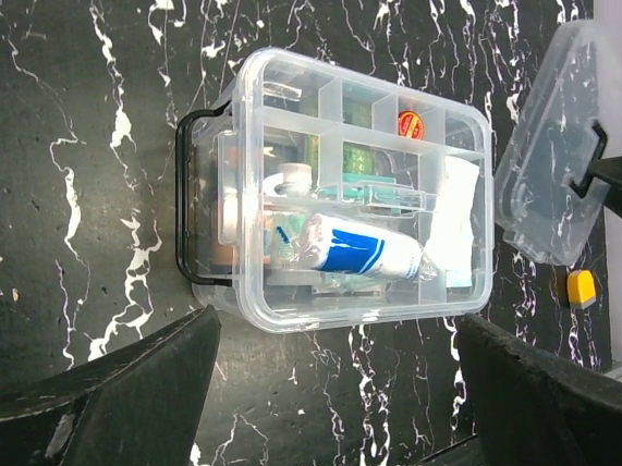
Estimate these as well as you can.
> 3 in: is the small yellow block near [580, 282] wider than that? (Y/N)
N
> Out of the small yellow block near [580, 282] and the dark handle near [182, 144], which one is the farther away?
the small yellow block
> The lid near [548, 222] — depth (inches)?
18.0 in
